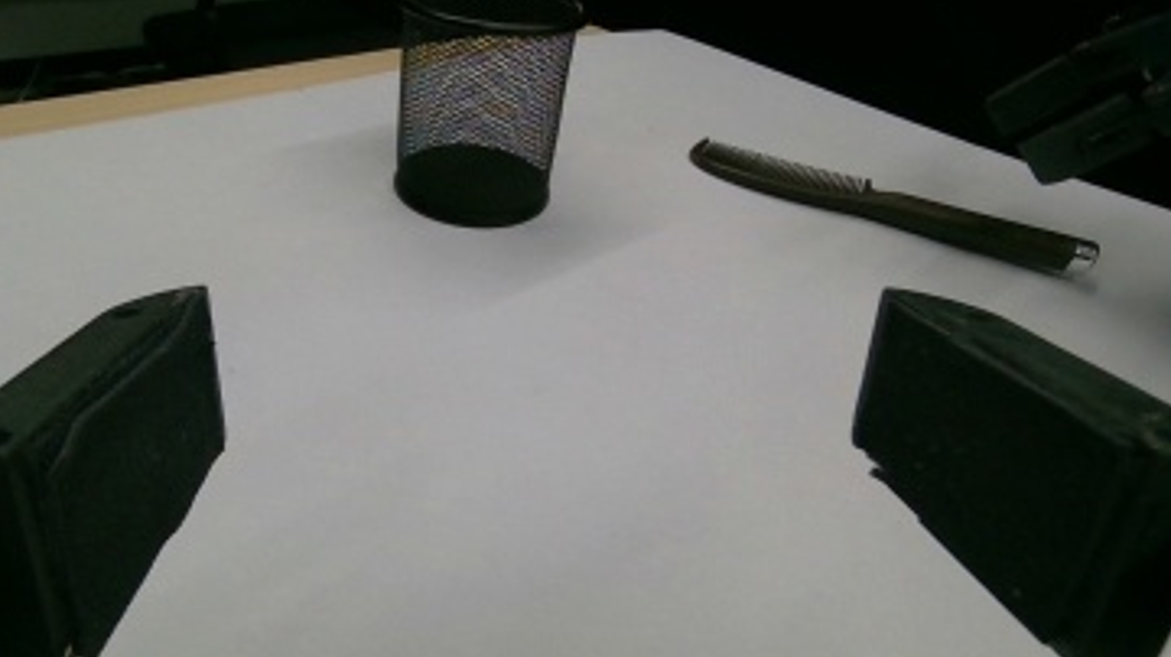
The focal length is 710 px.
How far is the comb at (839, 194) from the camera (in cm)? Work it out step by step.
Actual size: about 23.4 cm
Endpoints: (690, 153), (1095, 265)
Size in pixels = sqrt((1095 - 690)^2 + (265 - 153)^2) = 420 px
Distance from the camera = focal length * actual size / size in pixels = 710 * 23.4 / 420 = 39.6 cm
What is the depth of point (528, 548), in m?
0.208
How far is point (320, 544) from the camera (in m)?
0.201
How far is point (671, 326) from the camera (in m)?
0.305
